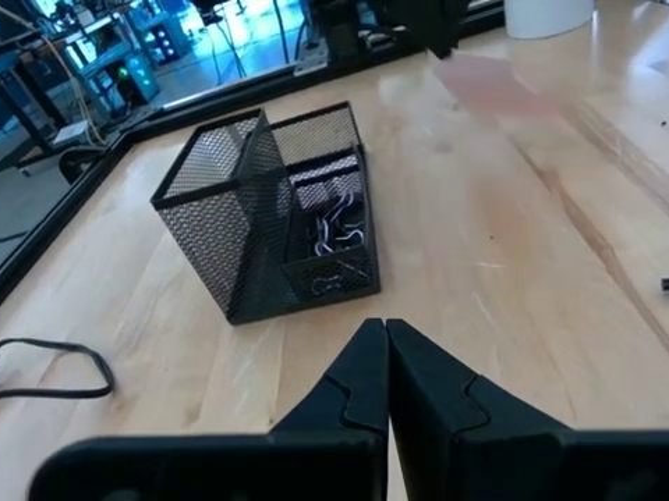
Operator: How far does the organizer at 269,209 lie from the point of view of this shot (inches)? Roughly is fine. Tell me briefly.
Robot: In this image, the depth of the organizer at 269,209 is roughly 11in.
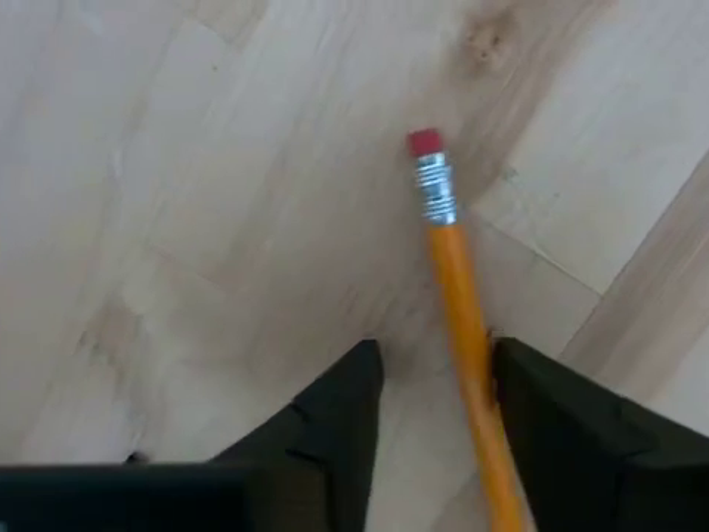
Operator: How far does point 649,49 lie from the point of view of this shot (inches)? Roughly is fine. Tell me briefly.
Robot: In this image, the depth of point 649,49 is roughly 3in.
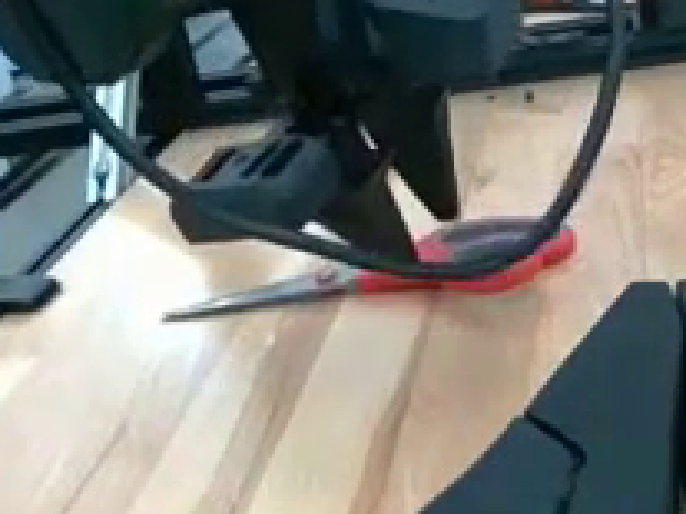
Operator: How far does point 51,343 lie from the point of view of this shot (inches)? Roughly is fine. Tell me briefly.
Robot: In this image, the depth of point 51,343 is roughly 22in.
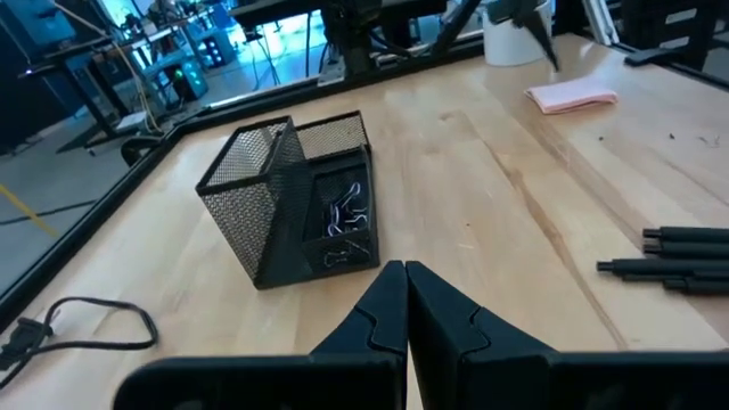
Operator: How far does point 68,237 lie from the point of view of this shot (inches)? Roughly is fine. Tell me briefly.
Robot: In this image, the depth of point 68,237 is roughly 17in.
